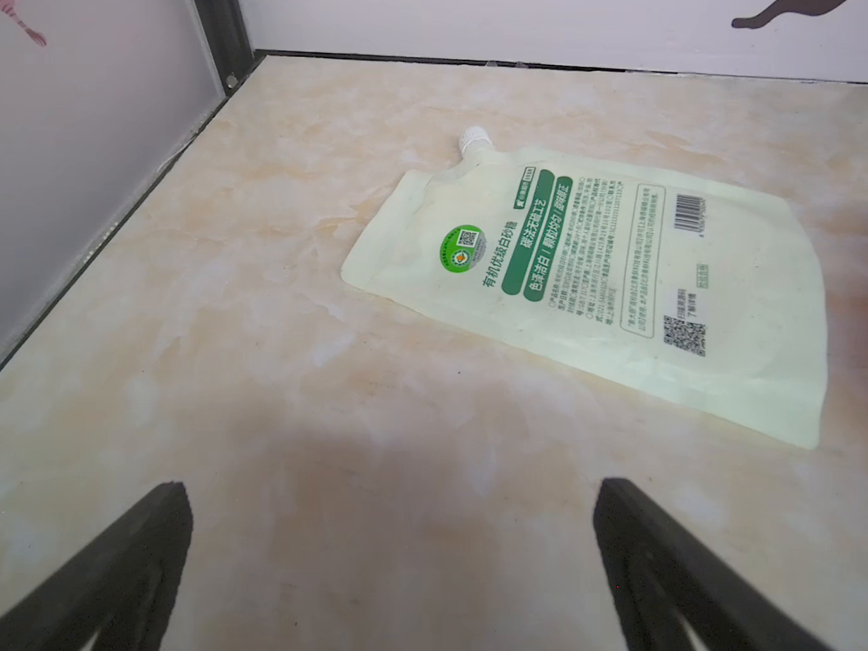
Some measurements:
Left of the end effector or right of it, where's the white pouch located at [650, 275]?
A: left B: right
B
By how much, and which way, is the green label located at [523, 252] off to the side of the gripper?
A: 7.2 cm to the left B: 7.2 cm to the right
B
If the end effector travels 30 cm straight along where it's pointed, does it stop short of the green label located at [523, 252]?
A: Yes B: No
B
i need the depth for the white pouch located at [650, 275]
A: 38.2 cm B: 20.5 cm
B
